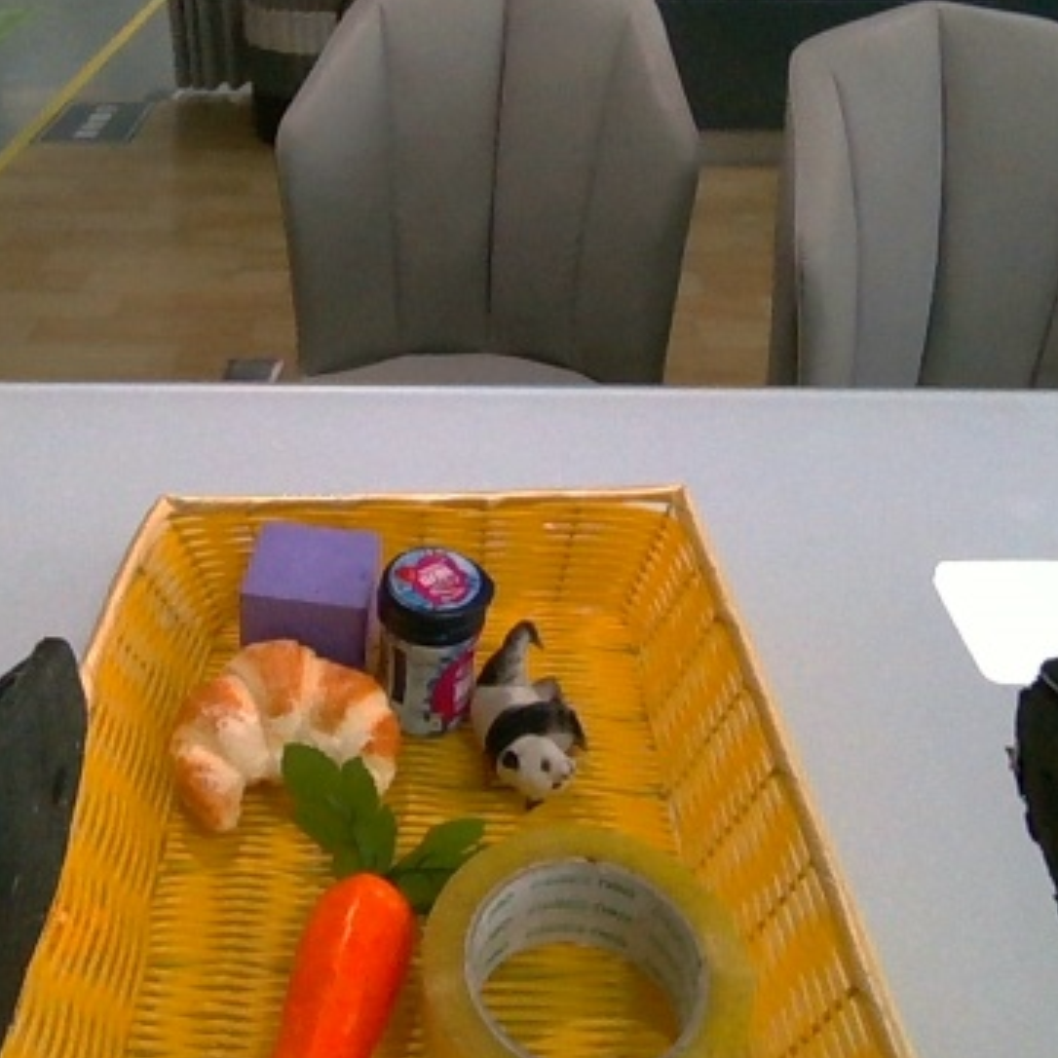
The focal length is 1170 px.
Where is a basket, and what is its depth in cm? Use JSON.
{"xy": [147, 1015], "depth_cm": 40.8}
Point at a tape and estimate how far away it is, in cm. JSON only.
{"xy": [574, 884], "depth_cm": 41.8}
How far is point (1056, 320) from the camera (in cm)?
107.1
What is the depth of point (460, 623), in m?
0.49
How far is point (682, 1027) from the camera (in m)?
0.41
